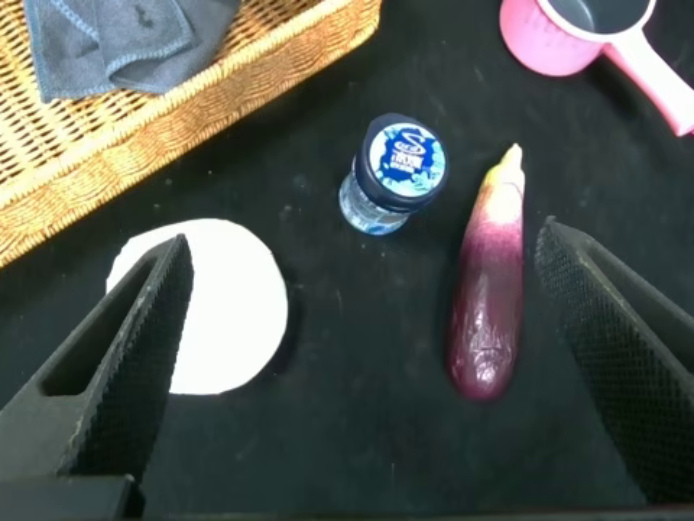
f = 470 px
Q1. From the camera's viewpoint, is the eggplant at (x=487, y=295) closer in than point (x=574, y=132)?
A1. Yes

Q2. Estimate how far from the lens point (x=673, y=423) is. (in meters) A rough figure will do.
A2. 0.08

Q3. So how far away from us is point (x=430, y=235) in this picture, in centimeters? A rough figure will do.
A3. 32

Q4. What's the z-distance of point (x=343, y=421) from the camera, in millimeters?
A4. 290

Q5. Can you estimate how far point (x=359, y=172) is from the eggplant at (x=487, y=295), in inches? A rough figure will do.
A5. 4

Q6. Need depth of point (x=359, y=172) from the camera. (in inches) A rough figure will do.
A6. 10

